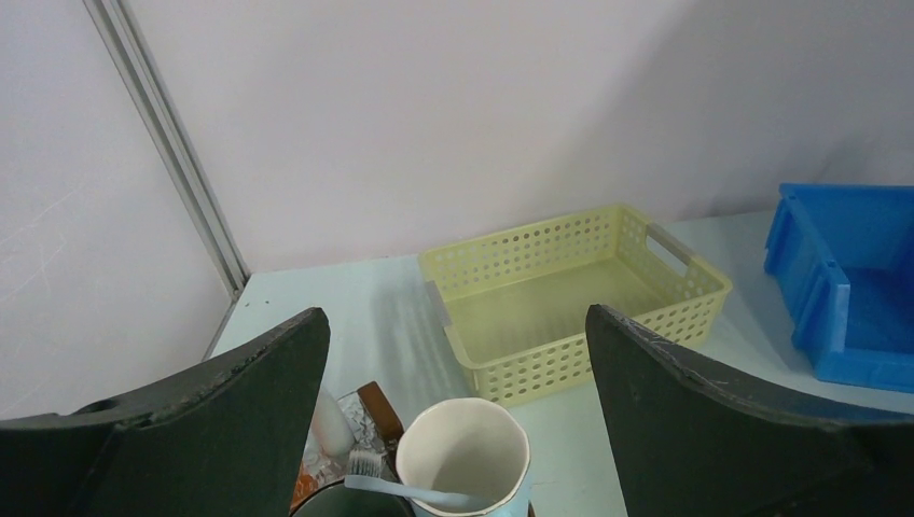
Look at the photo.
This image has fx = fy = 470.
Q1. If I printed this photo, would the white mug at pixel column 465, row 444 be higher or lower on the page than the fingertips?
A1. Lower.

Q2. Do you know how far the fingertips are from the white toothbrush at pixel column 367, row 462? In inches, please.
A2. 4.9 in.

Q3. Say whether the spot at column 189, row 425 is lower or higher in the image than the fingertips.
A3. Lower.

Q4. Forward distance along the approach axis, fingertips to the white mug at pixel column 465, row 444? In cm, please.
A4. 2.9 cm.

